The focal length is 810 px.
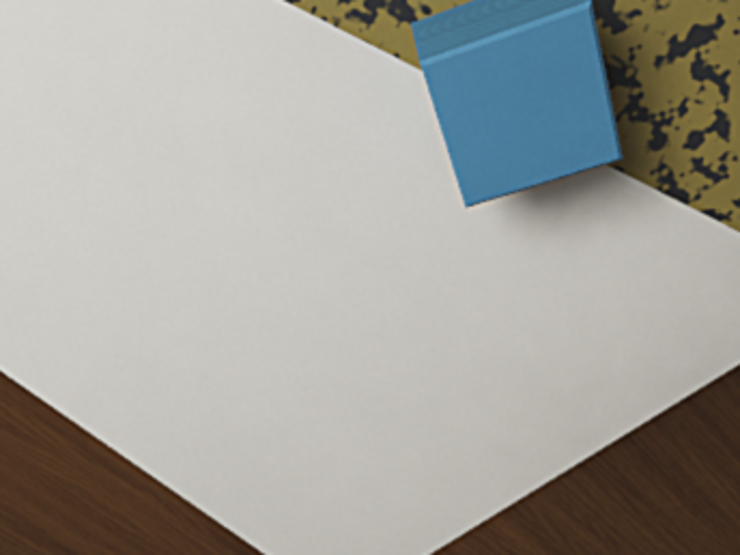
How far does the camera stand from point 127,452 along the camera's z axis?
0.407 metres

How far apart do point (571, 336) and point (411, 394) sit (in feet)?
0.259

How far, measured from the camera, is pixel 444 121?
263mm

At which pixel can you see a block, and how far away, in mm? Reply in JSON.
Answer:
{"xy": [519, 87], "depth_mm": 258}

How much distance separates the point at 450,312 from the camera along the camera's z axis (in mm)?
366

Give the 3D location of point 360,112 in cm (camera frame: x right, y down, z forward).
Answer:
(-0.4, -6.5, 31.9)

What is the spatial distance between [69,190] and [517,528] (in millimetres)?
1247

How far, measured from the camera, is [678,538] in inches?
56.56

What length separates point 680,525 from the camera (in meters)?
1.421

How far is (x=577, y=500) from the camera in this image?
4.555 feet

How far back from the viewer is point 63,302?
1.185 feet

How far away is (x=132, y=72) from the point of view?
30.9 centimetres

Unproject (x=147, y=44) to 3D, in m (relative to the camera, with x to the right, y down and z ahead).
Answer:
(-0.084, -0.088, 0.304)
